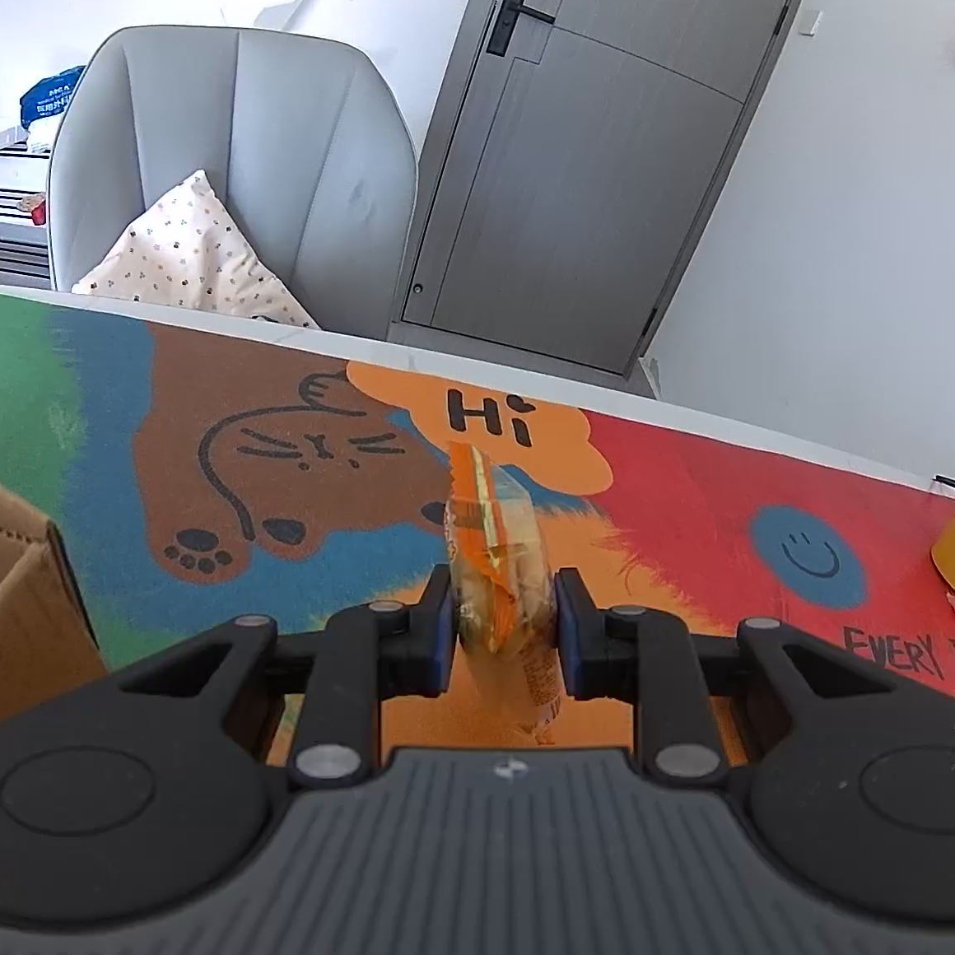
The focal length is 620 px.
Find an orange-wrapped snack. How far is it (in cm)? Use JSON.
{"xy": [495, 544], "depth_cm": 12.3}
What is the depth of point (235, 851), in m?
0.043
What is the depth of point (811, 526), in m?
0.353
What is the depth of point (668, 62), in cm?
136.0
